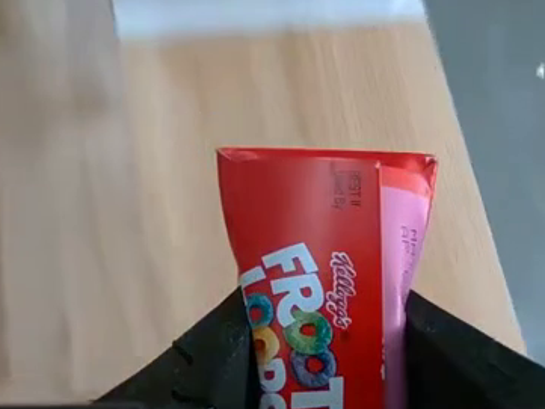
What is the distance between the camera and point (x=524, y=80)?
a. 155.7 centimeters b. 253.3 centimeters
a.
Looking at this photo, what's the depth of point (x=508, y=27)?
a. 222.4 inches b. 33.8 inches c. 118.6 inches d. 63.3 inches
d.
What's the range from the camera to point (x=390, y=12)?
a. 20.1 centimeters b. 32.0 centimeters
b.
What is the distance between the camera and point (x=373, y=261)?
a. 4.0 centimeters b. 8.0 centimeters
b.
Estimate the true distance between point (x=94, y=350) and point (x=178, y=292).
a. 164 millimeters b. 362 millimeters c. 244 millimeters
a.
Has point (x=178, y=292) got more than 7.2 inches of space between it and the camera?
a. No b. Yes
b.
